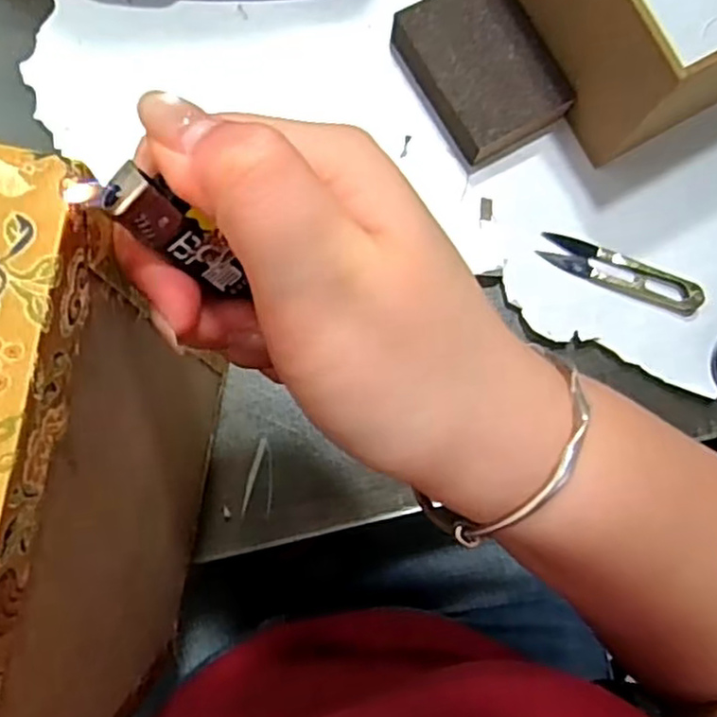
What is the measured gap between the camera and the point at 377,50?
0.45 m

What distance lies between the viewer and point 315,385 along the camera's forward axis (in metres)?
0.16

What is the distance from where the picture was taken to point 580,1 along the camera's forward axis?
0.42m

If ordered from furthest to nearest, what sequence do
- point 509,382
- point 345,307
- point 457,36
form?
point 457,36, point 509,382, point 345,307

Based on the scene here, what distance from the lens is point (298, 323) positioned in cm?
15.4

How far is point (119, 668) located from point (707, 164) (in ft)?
1.40

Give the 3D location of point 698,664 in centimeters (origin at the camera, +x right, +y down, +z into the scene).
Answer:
(12.7, 11.4, 26.2)

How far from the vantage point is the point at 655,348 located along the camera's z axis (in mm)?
431

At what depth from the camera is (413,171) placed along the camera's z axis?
0.44 metres

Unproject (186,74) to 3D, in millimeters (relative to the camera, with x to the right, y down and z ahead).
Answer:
(-104, -172, 437)

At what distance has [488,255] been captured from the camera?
16.90 inches

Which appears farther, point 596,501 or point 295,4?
point 295,4

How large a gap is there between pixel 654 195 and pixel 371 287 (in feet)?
1.15

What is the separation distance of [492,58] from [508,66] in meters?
0.01

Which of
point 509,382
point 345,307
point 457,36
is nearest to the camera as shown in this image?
point 345,307

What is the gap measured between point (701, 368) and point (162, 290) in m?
0.37

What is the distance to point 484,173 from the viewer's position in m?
0.44

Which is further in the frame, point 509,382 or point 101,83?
point 101,83

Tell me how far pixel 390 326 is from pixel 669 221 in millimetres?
347

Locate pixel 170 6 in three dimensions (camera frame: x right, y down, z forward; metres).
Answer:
(-0.115, -0.216, 0.442)

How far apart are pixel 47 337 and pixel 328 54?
356 millimetres

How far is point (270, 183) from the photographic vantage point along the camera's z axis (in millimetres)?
142

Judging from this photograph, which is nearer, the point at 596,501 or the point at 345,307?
the point at 345,307
